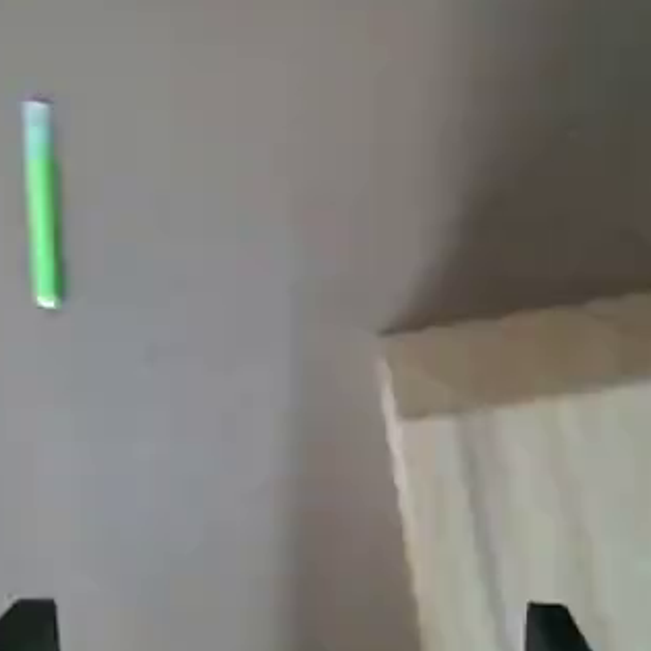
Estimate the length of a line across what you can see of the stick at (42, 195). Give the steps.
Physical span: about 13.6 cm
Edge pixels: (37, 100), (48, 309)
Span in pixels = sqrt((48 - 37)^2 + (309 - 100)^2) = 209 px
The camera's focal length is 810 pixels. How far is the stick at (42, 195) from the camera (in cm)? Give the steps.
Depth = focal length * physical span / span in pixels = 810 * 13.6 / 209 = 52.7 cm
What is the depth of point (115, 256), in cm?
53.6
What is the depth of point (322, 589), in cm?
58.2
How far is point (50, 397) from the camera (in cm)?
55.5
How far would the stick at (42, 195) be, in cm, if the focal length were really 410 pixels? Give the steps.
Depth = focal length * physical span / span in pixels = 410 * 13.6 / 209 = 26.7 cm
